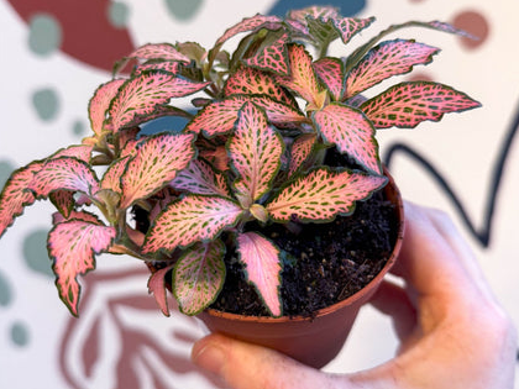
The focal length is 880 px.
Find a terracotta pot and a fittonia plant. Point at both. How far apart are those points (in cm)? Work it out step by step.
Terracotta pot: at (303, 329), depth ~ 27.3 cm
Fittonia plant: at (227, 152), depth ~ 25.2 cm
Difference across the image ~ 5.9 cm
Depth difference = 27.3 - 25.2 = 2.1 cm
Straight-line distance = sqrt(difference across the image**2 + depth difference**2) = sqrt(5.9**2 + 2.1**2) = 6.3 cm
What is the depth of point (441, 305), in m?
0.32
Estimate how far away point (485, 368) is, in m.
0.30
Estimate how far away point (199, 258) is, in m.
0.26
